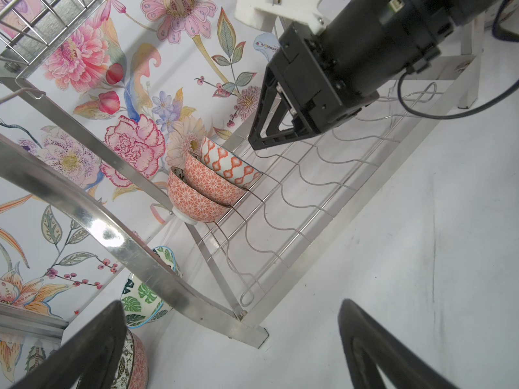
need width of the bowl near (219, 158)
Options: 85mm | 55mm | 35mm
35mm
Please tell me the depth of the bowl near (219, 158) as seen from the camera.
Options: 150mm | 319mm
319mm
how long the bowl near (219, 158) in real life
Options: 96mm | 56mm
96mm
